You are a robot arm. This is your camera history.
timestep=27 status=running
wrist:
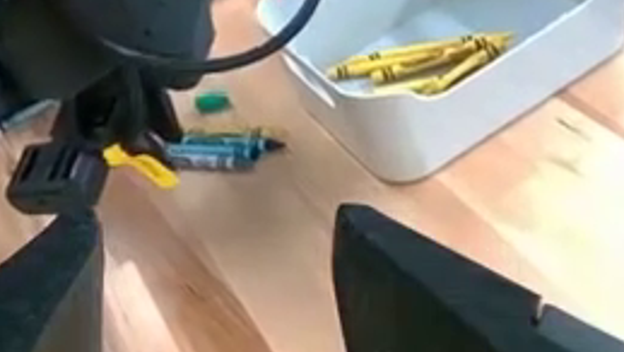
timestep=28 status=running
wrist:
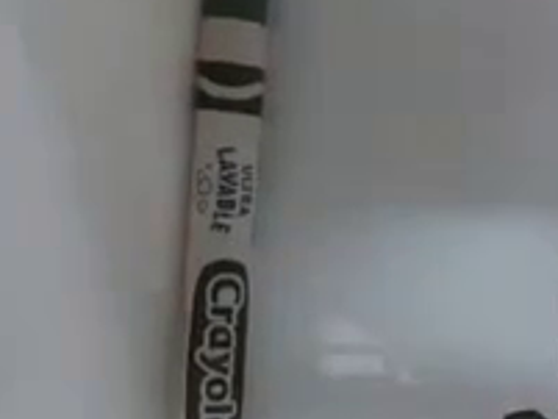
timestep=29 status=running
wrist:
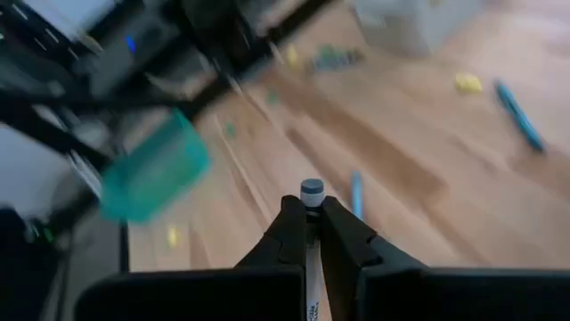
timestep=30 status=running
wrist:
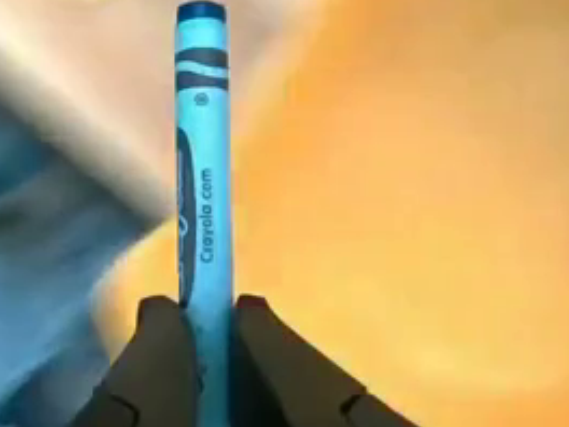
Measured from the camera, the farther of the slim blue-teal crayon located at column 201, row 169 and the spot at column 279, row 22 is the spot at column 279, row 22.
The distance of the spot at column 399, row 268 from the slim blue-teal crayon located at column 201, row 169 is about 167 millimetres.
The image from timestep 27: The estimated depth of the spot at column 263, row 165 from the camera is 519 millimetres.
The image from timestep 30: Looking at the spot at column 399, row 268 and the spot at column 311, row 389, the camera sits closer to the spot at column 311, row 389.
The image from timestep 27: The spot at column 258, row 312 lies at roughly 445 millimetres from the camera.
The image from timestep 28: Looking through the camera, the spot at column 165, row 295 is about 137 millimetres away.
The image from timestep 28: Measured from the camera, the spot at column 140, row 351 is 139 millimetres away.
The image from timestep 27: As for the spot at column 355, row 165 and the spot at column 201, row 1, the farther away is the spot at column 355, row 165.
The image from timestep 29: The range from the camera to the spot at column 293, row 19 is 620 millimetres.
